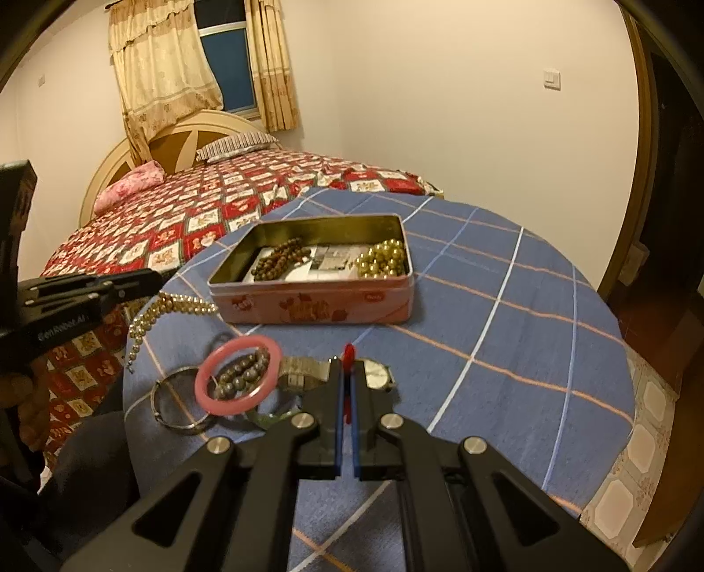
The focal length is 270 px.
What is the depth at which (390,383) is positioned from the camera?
17.8 cm

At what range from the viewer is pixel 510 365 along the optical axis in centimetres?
18.8

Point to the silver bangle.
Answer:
(176, 409)

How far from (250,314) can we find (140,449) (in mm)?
169

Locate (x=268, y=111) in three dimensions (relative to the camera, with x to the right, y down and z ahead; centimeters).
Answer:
(-64.9, -162.1, 183.6)

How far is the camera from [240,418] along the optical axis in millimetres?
175

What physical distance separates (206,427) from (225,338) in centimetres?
10.3

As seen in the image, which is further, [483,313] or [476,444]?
[483,313]

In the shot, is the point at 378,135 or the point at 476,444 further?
the point at 378,135

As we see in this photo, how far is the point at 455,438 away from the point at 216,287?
24.1 centimetres

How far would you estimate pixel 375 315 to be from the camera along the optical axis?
0.795 feet

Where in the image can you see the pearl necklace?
(169, 308)

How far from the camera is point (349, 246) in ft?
1.202

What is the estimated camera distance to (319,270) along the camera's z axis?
32.6cm

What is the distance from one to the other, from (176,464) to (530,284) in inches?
15.18

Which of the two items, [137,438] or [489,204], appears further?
[489,204]

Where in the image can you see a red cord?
(348, 352)

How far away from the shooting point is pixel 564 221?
92.0 cm

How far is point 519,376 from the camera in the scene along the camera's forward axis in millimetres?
177

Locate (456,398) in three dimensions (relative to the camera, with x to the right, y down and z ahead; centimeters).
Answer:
(8.3, 7.2, 17.7)
